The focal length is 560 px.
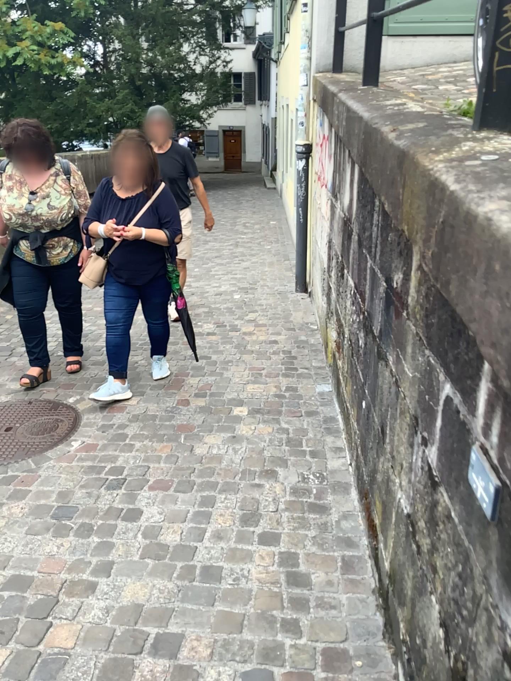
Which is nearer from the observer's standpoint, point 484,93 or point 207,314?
point 484,93

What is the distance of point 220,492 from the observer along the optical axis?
238cm

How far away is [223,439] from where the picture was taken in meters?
2.81

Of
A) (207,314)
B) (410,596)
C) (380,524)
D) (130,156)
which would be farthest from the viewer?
(207,314)

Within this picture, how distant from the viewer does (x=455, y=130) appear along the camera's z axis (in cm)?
125

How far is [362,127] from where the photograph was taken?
1.79 m

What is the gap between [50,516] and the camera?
2.25 metres

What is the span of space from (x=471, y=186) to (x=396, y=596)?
120 centimetres

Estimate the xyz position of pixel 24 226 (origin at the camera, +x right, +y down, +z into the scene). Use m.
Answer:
(-1.32, -0.61, 3.20)

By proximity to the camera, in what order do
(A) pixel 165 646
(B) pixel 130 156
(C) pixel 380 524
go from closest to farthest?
(A) pixel 165 646 < (C) pixel 380 524 < (B) pixel 130 156

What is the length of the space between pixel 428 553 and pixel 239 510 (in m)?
1.11

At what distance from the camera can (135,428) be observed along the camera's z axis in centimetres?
294

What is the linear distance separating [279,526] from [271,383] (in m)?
1.35

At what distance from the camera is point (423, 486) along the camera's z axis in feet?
4.27

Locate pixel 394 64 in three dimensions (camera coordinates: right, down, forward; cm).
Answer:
(111, -214, 445)

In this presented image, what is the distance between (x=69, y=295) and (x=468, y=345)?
115 inches

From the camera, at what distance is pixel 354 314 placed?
2590 mm

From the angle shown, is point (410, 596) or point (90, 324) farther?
point (90, 324)

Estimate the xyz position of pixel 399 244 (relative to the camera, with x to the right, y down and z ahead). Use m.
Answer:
(0.42, -0.26, 1.63)

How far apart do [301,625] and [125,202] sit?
2.25 m

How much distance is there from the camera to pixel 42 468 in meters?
2.60

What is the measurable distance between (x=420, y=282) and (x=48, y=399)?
8.61 ft

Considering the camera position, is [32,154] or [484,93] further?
[32,154]
